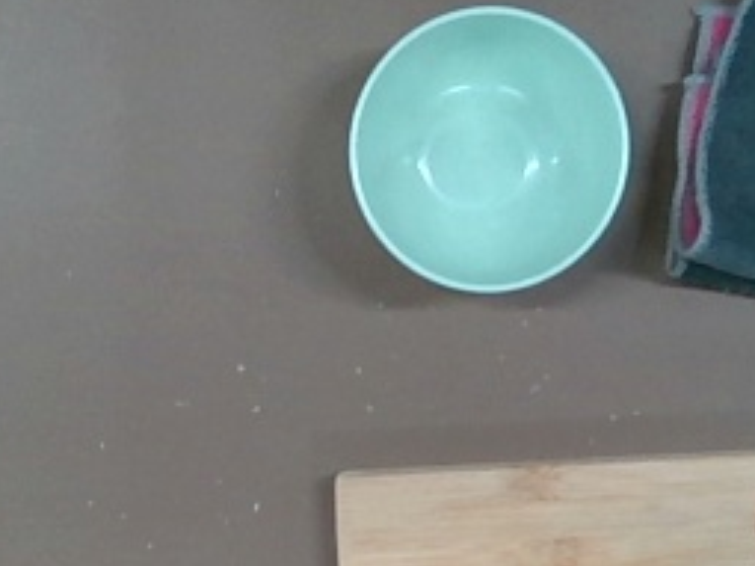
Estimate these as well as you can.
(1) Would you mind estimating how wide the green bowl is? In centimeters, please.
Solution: 11.8 centimetres
